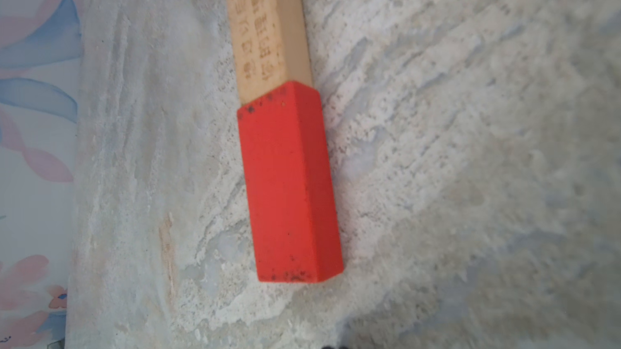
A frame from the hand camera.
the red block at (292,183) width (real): 3 centimetres
